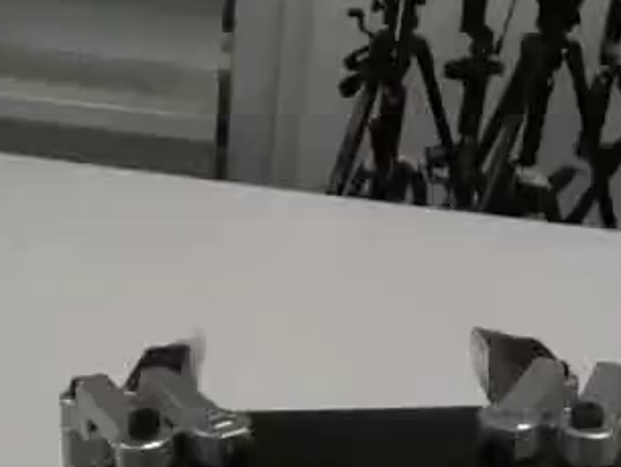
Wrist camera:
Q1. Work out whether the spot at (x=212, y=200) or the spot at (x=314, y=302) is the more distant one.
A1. The spot at (x=212, y=200).

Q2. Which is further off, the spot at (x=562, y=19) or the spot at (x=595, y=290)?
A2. The spot at (x=562, y=19).

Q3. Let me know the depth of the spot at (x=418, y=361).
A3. Approximately 39.2 cm.

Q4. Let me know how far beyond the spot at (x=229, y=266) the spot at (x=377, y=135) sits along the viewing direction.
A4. Approximately 59.5 cm.

